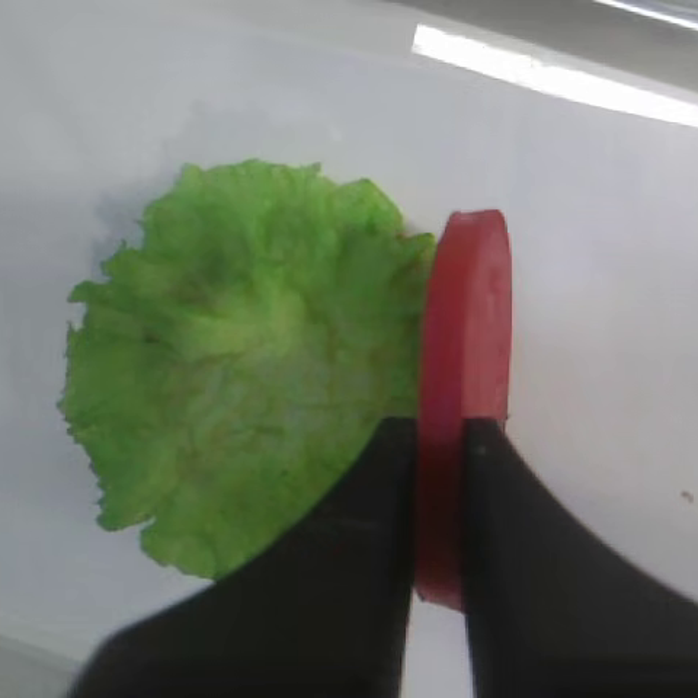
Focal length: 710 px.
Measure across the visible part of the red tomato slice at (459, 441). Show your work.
Real size ≈ 7.1 cm
Edges: (449, 606), (475, 212)
Size in the image = √((475 - 449)² + (606 - 212)²) = 395 px
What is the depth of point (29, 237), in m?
0.222
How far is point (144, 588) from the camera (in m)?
0.236
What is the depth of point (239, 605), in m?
0.063
